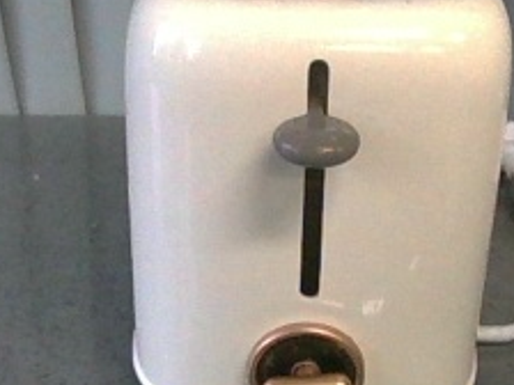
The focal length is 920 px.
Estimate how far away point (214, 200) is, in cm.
28.7
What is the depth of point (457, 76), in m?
0.269
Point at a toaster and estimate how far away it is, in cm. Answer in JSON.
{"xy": [320, 108], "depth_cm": 26.7}
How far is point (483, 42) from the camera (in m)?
0.272
